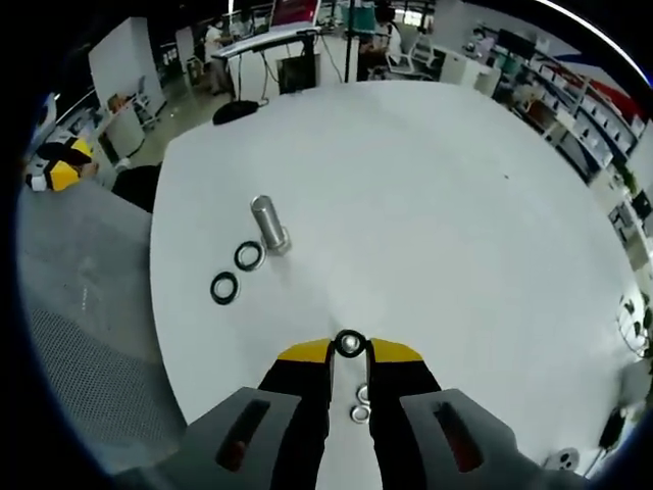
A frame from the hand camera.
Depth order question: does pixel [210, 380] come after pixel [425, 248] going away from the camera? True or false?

False.

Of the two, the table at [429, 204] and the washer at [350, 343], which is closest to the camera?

The washer is closer.

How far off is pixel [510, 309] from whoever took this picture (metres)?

That's 0.188 meters.

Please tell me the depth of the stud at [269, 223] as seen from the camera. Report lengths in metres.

I'd estimate 0.180 meters.

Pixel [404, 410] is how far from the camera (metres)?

Close to 0.049 meters.

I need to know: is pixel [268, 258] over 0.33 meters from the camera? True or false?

False.

